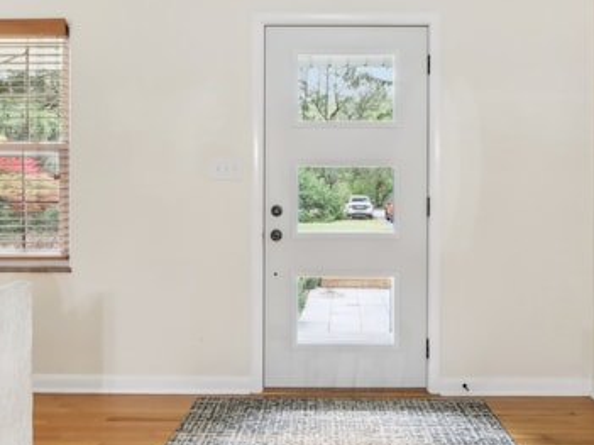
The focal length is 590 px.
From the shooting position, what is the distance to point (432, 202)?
10.4ft

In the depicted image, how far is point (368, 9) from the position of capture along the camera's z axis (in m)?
3.14

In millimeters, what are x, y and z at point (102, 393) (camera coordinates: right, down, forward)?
(-1047, 921, 3347)

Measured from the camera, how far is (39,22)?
10.6 feet

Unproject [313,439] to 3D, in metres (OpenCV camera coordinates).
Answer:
(0.08, 0.95, 2.65)

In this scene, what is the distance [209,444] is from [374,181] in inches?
60.7

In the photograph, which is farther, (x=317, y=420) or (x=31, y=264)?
(x=31, y=264)

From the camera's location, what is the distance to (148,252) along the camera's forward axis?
330 centimetres

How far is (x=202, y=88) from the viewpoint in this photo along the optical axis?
10.6 ft

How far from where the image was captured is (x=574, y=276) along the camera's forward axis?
10.3 ft

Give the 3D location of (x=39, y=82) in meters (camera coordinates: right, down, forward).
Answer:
(-1.39, -0.77, 3.30)

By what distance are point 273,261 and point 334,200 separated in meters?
0.47

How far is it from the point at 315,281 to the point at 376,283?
0.34 meters

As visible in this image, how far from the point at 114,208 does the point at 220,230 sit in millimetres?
592

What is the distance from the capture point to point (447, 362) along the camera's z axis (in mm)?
3208

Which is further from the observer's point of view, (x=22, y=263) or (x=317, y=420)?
(x=22, y=263)

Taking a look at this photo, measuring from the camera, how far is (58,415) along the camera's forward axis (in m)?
3.04

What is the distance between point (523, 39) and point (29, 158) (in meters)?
2.76

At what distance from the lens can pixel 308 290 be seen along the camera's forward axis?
10.8 feet

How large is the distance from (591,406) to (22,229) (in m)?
3.16
